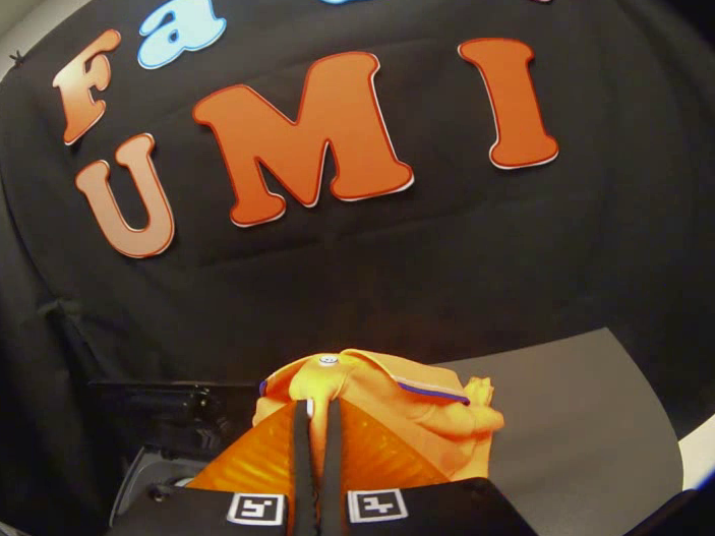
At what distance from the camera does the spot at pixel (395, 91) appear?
0.517 metres.
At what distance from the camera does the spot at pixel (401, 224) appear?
0.639 metres.
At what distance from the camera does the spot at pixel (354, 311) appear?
0.743 metres.
